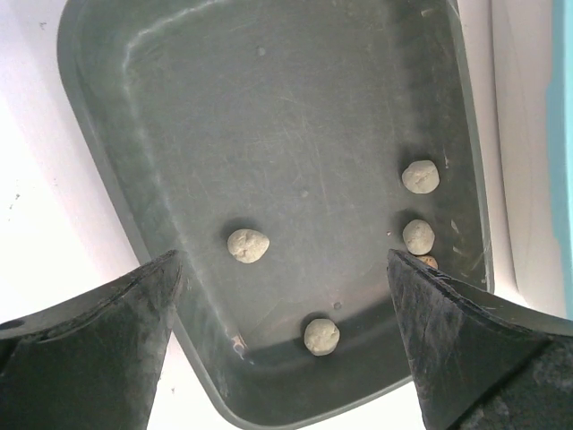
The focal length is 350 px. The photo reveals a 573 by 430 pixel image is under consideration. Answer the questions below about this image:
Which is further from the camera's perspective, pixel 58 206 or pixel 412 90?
pixel 412 90

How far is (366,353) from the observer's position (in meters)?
0.332

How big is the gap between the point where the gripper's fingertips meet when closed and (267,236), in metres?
0.157

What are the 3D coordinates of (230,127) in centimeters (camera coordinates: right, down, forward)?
(-4.6, -7.0, 27.6)

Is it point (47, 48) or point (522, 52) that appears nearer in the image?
point (47, 48)

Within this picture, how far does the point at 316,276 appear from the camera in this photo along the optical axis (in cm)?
32.5

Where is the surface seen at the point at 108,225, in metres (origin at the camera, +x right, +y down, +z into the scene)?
(-0.143, 0.008, 0.274)

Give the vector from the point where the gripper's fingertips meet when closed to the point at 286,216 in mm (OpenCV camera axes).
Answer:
(0, -18, 155)

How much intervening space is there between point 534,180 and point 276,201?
220mm

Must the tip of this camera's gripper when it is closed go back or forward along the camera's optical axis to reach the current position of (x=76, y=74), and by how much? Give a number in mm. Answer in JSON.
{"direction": "forward", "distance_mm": 44}

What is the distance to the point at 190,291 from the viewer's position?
283 millimetres

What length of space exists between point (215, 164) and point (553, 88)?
25.5 centimetres

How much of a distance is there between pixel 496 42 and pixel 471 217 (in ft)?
0.523

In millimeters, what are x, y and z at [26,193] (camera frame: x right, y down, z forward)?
(-195, -17, 256)

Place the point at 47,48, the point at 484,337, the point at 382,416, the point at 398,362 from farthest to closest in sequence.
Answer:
the point at 382,416, the point at 398,362, the point at 47,48, the point at 484,337

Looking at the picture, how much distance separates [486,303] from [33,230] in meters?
0.301

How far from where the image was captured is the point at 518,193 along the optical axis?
324 millimetres

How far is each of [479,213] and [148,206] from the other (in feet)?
0.845

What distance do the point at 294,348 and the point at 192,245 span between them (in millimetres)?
142

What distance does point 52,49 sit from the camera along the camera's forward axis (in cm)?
23.9

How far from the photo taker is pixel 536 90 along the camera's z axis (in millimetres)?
264

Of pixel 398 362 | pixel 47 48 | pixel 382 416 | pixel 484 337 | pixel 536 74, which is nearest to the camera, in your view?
pixel 484 337

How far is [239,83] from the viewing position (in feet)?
0.887

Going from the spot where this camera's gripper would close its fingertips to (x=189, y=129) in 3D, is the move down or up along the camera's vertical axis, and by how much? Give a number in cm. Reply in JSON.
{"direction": "up", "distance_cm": 8.5}

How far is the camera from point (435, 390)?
0.103 meters

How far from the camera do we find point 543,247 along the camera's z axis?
1.000 feet

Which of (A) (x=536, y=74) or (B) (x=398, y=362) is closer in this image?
(A) (x=536, y=74)
